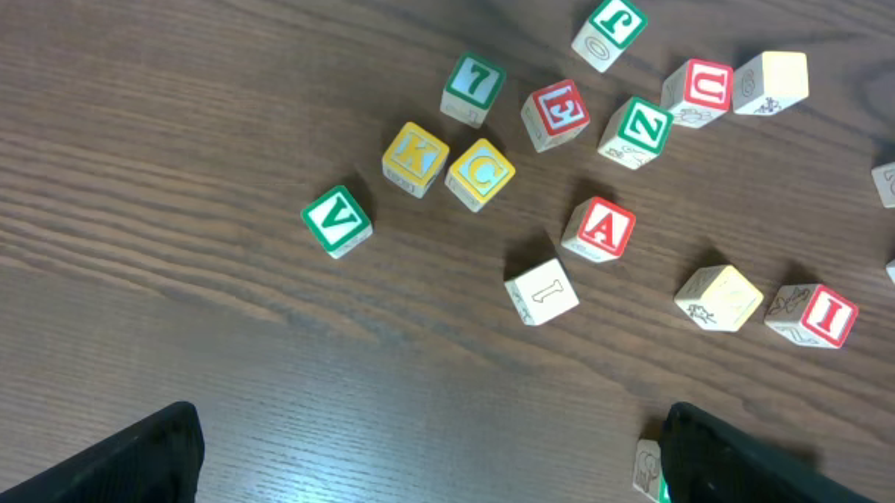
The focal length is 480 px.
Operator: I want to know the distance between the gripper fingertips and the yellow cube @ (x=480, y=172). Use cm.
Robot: 21.0 cm
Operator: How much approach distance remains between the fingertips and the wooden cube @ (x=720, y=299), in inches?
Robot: 6.9 in
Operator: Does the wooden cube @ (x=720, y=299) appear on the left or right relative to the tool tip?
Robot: Right
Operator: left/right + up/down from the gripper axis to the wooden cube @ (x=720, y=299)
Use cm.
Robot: Right by 17.6 cm and down by 7.3 cm
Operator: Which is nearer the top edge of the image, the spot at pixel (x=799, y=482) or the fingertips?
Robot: The fingertips
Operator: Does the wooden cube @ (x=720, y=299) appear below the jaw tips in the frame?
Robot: No
